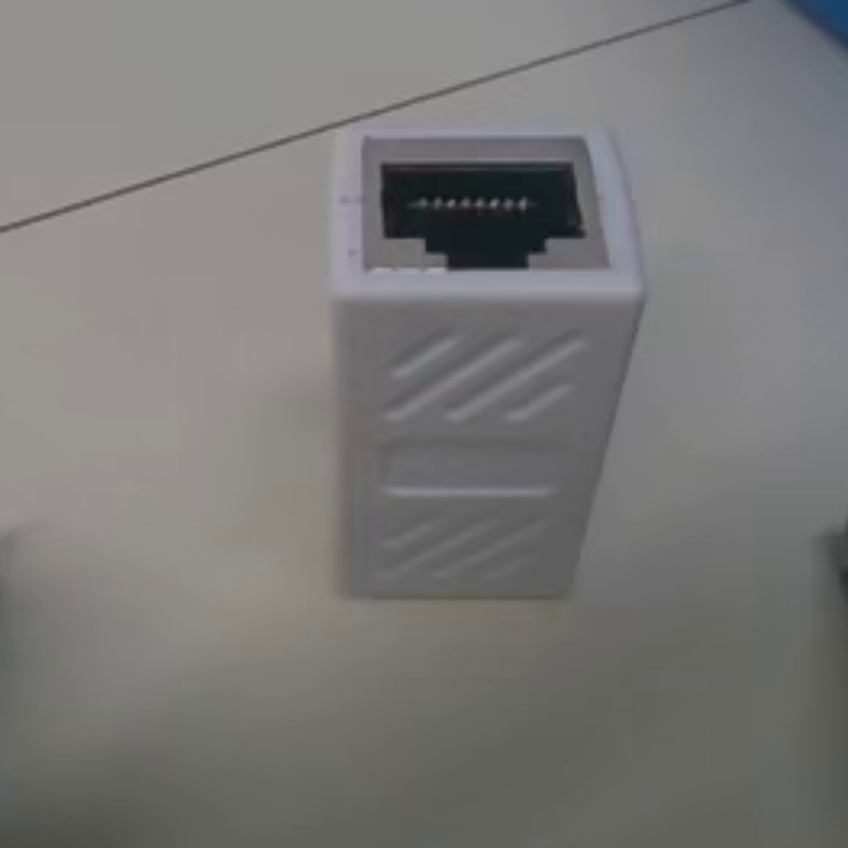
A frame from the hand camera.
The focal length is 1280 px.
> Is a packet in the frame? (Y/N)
N
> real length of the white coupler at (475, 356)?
Around 3.7 centimetres
